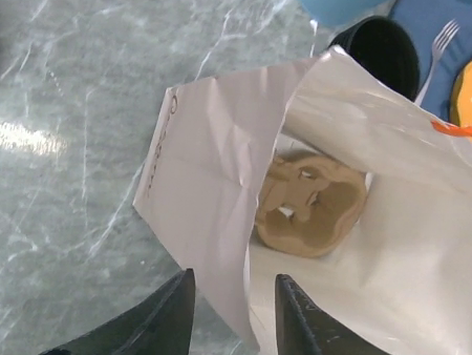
Prompt: In the left-right direction, how far is the lidless black cup near [379, 43] from the fingers? Answer in a sentence.
Response: In the left-right direction, the lidless black cup near [379, 43] is displaced from the claw by 123 millimeters to the right.

Prompt: Quick check: fingertips to the lidless black cup near [379, 43], along the approach axis, how far? Answer in a sentence.
Response: Along where the gripper points, the separation between its tips and the lidless black cup near [379, 43] is 301 millimeters.

